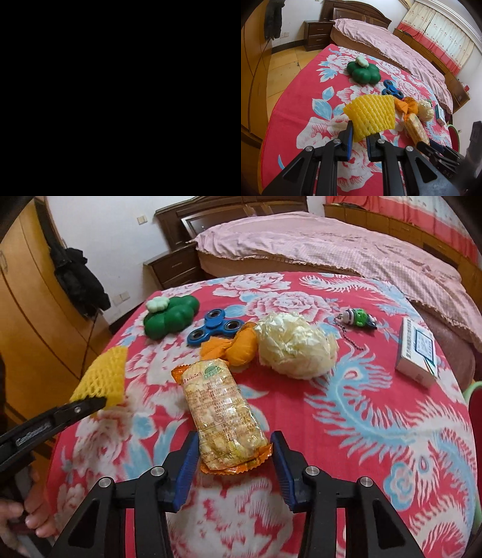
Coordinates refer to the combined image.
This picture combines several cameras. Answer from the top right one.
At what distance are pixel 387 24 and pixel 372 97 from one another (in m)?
2.992

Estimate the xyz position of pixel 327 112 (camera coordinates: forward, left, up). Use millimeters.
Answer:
(153, 58, -22)

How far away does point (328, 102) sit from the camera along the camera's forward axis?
16.6 cm

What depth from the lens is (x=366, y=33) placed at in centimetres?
93.7

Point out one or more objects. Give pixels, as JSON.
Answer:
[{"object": "yellow foam fruit net", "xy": [371, 114]}]

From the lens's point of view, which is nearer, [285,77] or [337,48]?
[337,48]

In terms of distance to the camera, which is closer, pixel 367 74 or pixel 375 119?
pixel 375 119

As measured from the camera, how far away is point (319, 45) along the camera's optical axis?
48.93 inches

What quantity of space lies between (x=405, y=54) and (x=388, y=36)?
873mm

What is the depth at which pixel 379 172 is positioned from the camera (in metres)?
0.115

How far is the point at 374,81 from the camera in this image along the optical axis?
22.9 centimetres

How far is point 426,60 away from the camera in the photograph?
149.8 cm

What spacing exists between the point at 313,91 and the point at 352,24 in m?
1.507

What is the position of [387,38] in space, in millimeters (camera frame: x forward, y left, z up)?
(1272, -455, 1029)

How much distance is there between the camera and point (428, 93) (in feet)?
1.144

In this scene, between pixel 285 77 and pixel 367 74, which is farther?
pixel 285 77

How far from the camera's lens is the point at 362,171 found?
0.361ft

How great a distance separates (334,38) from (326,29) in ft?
0.737
